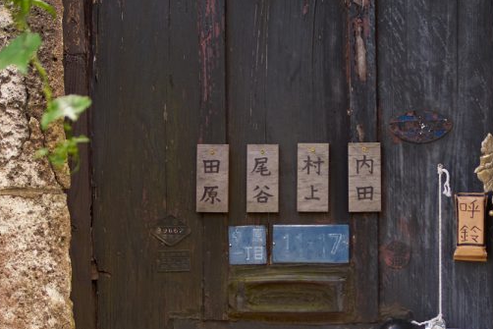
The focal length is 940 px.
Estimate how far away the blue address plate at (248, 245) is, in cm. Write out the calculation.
Opposite edges: (248, 225), (248, 265)
Actual span ~ 11.3 cm
Apparent span = 265 - 225 = 40 px
Distance from the camera = focal length * actual span / apparent span = 940 * 11.3 / 40 = 265.6 cm
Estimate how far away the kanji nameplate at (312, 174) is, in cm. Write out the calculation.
Opposite edges: (313, 143), (312, 213)
Actual span ~ 19.3 cm
Apparent span = sqrt((313 - 312)**2 + (213 - 143)**2) = 70 px
Distance from the camera = focal length * actual span / apparent span = 940 * 19.3 / 70 = 259.2 cm
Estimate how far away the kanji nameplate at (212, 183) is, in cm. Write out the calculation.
Opposite edges: (212, 144), (212, 213)
Actual span ~ 19.1 cm
Apparent span = 213 - 144 = 69 px
Distance from the camera = focal length * actual span / apparent span = 940 * 19.1 / 69 = 260.2 cm
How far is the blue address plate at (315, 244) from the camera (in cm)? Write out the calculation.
Opposite edges: (271, 245), (349, 245)
Actual span ~ 21.7 cm
Apparent span = 349 - 271 = 78 px
Distance from the camera = focal length * actual span / apparent span = 940 * 21.7 / 78 = 261.5 cm
